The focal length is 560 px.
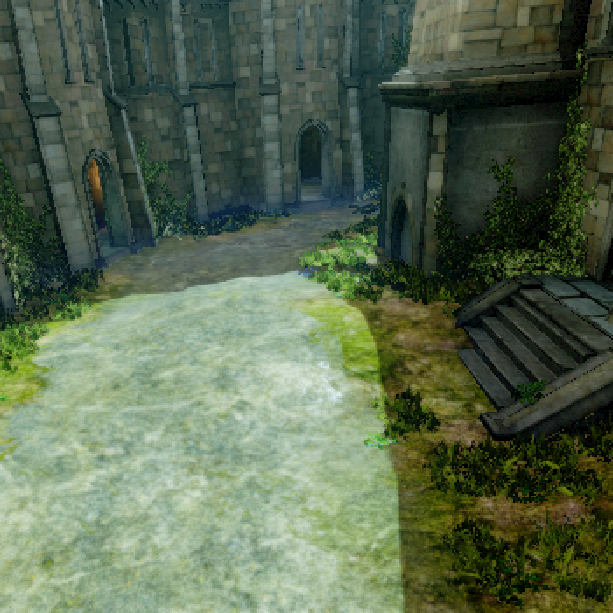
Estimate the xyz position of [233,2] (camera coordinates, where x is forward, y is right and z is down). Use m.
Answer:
(25.94, -3.45, -13.36)

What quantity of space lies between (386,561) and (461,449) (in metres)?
2.64

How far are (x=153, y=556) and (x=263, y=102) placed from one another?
2349 cm

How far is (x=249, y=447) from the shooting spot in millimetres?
9080

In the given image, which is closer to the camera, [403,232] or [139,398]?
[139,398]

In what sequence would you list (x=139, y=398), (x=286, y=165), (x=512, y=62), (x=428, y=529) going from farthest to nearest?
(x=286, y=165) > (x=512, y=62) > (x=139, y=398) > (x=428, y=529)

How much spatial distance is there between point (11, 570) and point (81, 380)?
4678 millimetres

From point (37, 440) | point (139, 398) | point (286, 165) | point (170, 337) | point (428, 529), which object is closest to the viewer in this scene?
point (428, 529)

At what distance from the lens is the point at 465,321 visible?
42.3 feet

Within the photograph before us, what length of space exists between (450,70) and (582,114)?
3.02 meters

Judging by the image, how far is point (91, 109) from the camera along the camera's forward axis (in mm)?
19637

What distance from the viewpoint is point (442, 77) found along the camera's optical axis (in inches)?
532

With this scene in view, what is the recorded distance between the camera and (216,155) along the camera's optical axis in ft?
87.9

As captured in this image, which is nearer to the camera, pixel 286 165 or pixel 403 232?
pixel 403 232

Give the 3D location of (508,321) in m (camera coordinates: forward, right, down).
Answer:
(12.17, 3.98, 0.37)

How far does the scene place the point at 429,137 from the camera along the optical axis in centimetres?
1412

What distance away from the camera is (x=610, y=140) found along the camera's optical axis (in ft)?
41.7

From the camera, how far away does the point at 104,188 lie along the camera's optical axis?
21.0 m

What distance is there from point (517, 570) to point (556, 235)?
9.47 meters

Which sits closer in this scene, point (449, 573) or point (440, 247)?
point (449, 573)

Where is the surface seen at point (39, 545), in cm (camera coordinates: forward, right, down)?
(674, -354, 317)

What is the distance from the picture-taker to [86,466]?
8242 mm

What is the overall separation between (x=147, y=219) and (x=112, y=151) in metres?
2.86
